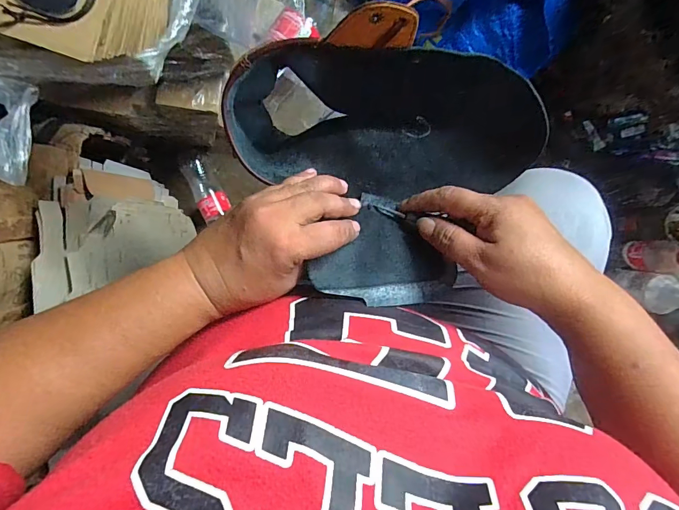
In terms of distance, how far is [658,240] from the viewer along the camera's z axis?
2.291 ft

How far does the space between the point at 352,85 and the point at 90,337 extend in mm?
265

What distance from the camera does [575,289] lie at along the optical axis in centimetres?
25.4

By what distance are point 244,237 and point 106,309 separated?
0.319 ft

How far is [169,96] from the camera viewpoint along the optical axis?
534 mm

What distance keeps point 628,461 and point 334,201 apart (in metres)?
0.22

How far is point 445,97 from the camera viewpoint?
321mm

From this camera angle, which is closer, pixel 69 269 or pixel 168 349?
pixel 168 349

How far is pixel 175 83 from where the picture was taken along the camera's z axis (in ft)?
1.73

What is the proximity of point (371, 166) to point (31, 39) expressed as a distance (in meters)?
0.27

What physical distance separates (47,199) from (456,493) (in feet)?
1.77

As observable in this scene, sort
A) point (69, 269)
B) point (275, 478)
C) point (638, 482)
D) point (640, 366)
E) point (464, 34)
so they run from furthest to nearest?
point (464, 34), point (69, 269), point (640, 366), point (638, 482), point (275, 478)

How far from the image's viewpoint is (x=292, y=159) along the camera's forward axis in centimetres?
35.1

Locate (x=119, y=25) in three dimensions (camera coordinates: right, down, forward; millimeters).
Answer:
(-170, -177, 302)

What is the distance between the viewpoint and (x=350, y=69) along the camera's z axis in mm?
319

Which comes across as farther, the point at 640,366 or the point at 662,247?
the point at 662,247

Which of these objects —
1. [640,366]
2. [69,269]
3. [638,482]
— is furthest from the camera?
[69,269]

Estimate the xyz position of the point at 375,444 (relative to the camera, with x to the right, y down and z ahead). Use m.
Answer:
(0.014, 0.074, 0.157)

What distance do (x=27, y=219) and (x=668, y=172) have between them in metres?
0.91

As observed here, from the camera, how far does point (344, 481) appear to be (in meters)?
0.14

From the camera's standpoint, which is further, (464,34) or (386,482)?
(464,34)

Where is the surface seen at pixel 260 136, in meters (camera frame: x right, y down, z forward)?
(-0.072, -0.108, 0.360)

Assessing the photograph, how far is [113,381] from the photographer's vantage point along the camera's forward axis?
0.25 meters
